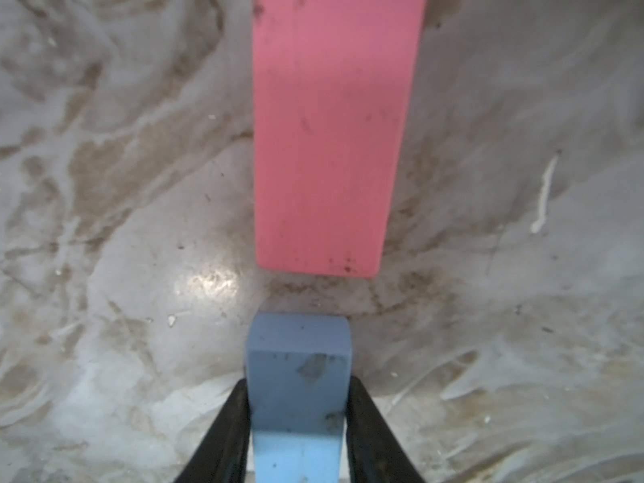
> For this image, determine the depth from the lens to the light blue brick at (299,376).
0.076 m
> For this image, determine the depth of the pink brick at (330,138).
0.052 m
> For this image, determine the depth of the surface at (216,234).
0.074 m
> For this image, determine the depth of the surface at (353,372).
0.094 m
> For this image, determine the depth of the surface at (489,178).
0.071 m
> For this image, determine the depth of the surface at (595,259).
0.080 m
